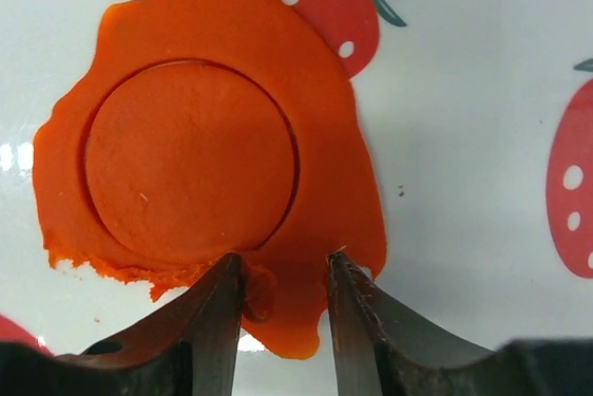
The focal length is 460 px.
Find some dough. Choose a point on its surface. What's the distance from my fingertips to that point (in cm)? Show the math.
Where the fingertips would meet: at (284, 263), depth ≈ 14.9 cm
Dough: at (331, 158), depth ≈ 14.2 cm
Forward = object depth − fingertip depth = 14.2 − 14.9 = -0.7 cm
Right of the fingertips ≈ 1.5 cm
Down from the fingertips ≈ -3.3 cm
Distance = √(forward² + right² + down²) = √((-0.7)² + 1.5² + (-3.3)²) = 3.7 cm
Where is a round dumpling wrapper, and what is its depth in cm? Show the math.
Location: (190, 158)
Opposite edges: (98, 214), (282, 114)
Size in pixels = √((282 − 98)² + (214 − 114)²) = 209 px
Actual size ≈ 6.5 cm
Distance from the camera = focal length × actual size ÷ size in pixels = 460 × 6.5 ÷ 209 = 14.3 cm
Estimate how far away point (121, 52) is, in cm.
13.4
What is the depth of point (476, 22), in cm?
13.7
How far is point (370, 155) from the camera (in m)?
0.144
